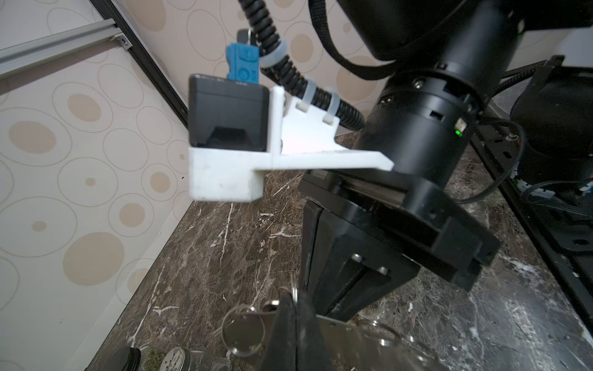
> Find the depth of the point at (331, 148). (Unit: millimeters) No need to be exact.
110 millimeters
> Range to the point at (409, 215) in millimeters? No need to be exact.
87 millimeters
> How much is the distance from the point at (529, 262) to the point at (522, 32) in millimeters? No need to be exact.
251 millimeters
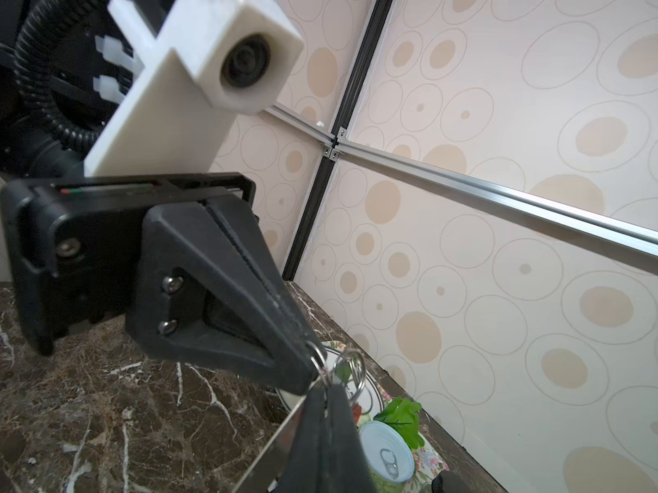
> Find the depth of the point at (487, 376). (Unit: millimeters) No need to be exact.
532 millimeters
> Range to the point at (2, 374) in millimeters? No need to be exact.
317 millimeters
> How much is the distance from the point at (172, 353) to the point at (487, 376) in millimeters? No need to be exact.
586 millimeters
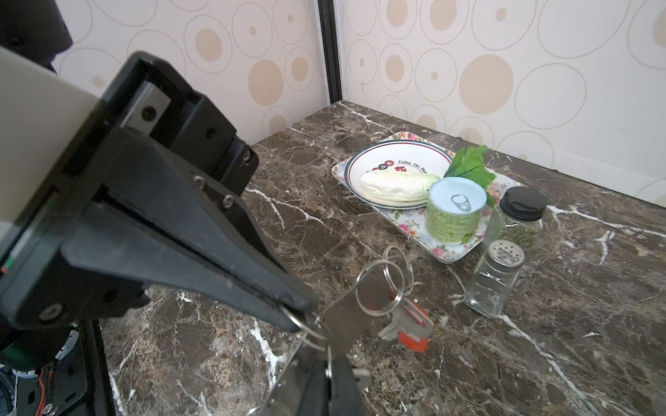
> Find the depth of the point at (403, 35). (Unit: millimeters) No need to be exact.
640 millimeters
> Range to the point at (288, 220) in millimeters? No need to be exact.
489 millimeters
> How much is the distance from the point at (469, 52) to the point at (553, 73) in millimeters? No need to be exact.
152 millimeters
